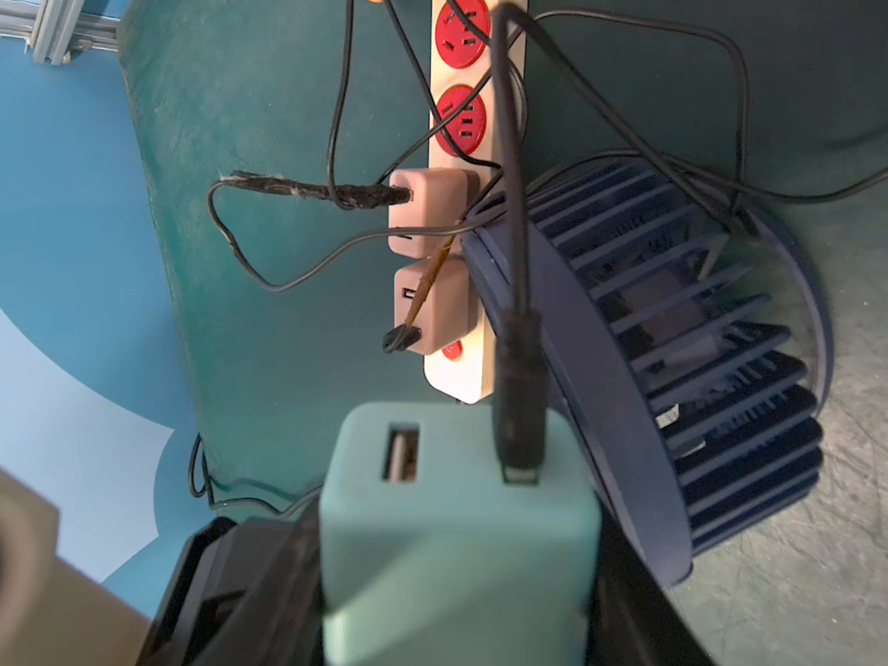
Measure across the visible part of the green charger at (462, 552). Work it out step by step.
Actual span ≈ 4.1 cm
Edge pixels: (321, 551), (596, 554)
Apparent span = √((596 - 321)² + (554 - 551)²) = 275 px
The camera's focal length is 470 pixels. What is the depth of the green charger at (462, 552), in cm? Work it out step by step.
Depth = focal length × actual span / apparent span = 470 × 4.1 / 275 = 7.0 cm
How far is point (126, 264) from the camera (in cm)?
67.8
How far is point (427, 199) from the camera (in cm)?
23.4
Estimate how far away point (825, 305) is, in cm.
18.9
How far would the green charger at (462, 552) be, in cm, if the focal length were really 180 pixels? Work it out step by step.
Depth = focal length × actual span / apparent span = 180 × 4.1 / 275 = 2.7 cm
